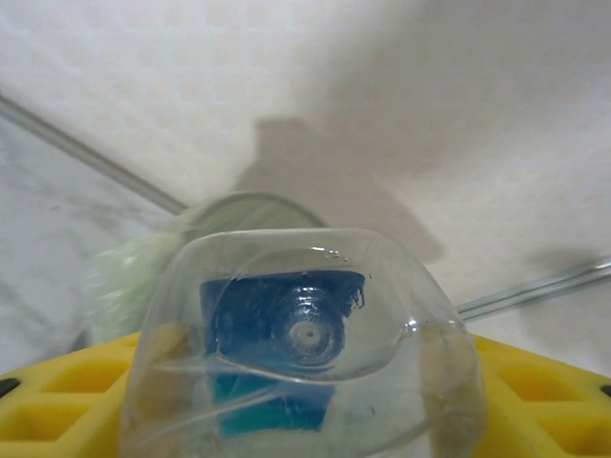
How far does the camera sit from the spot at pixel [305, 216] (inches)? roughly 16.0 inches
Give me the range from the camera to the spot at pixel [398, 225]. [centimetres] roughly 67.1 centimetres
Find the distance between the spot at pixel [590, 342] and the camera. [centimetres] roughly 69.3 centimetres
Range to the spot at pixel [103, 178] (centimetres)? roughly 56.1 centimetres
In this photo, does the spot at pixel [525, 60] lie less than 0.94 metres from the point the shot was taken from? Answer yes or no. yes
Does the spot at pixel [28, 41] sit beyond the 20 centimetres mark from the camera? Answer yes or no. yes
